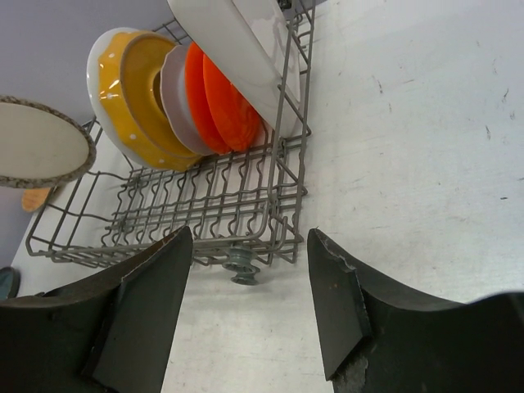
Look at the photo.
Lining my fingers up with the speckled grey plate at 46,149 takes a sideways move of 10.4 in left.
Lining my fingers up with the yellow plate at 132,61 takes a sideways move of 6.0 in left.
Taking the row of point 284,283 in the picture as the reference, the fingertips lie above it.
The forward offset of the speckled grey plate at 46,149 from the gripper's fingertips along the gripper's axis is 8.5 in.
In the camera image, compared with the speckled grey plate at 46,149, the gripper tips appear lower.
